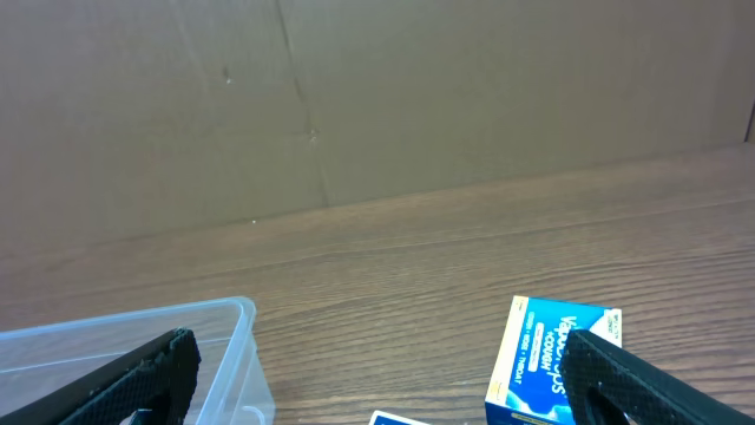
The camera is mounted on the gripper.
**whats the distance to the container @ x=53, y=353 from the gripper fingers
Use centimetres. Return JSON.**
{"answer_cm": 33}

